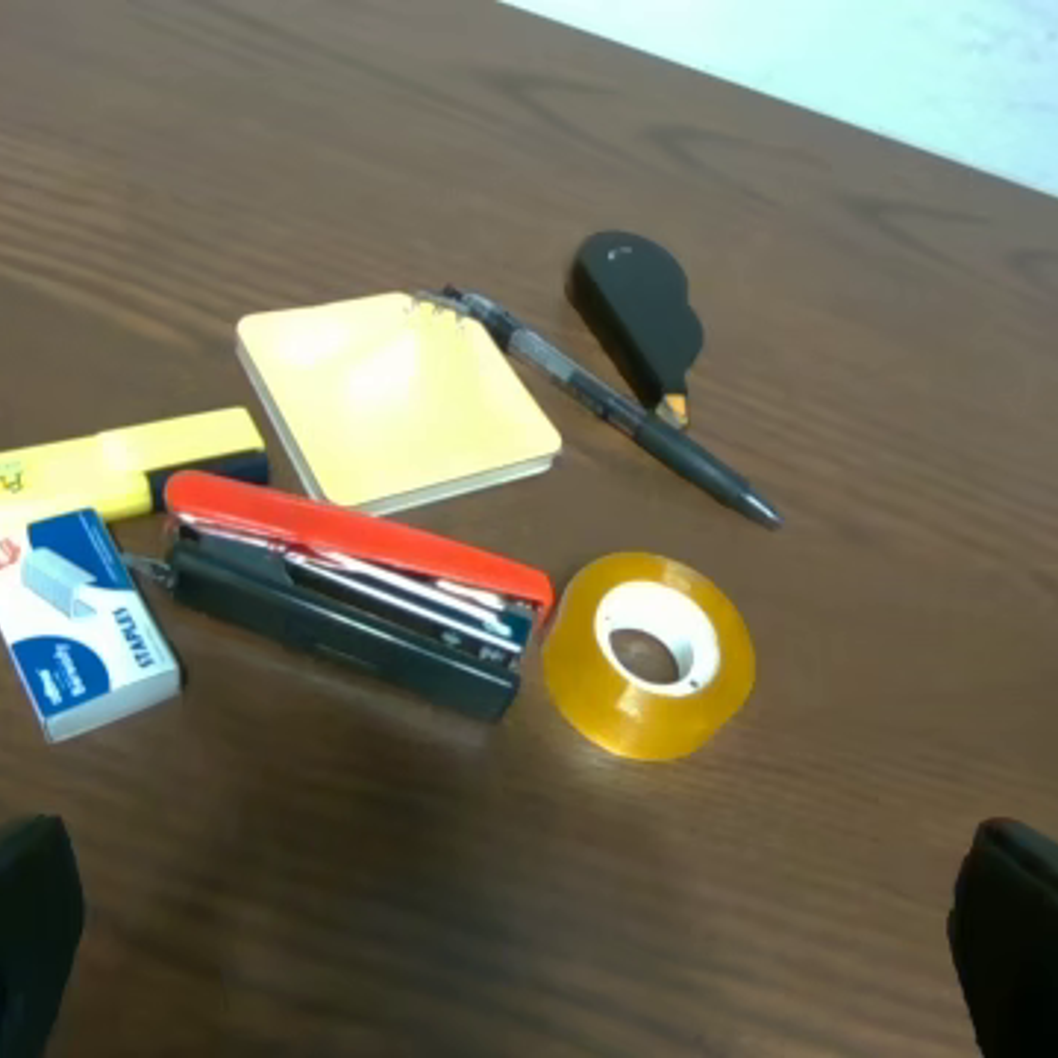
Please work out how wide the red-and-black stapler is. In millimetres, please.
38mm
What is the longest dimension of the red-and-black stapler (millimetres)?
95mm
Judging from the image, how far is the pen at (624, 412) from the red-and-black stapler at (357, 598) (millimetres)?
131mm
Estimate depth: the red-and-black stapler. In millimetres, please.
241mm
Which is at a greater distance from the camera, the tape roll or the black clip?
the black clip
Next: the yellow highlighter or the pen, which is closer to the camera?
the yellow highlighter
